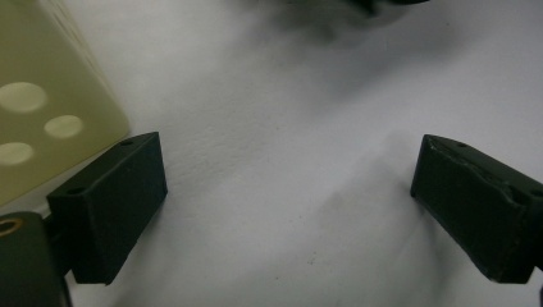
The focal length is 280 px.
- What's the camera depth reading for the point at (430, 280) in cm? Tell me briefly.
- 8.7 cm or so.
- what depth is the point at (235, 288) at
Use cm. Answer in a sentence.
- The camera is 8.5 cm from the point at (235, 288).
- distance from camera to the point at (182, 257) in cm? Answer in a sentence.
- It's 8.8 cm away.
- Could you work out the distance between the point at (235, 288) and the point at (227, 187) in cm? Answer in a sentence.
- I'd say 3.3 cm.
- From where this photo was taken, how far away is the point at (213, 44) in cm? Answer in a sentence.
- The point at (213, 44) sits about 12.7 cm away.
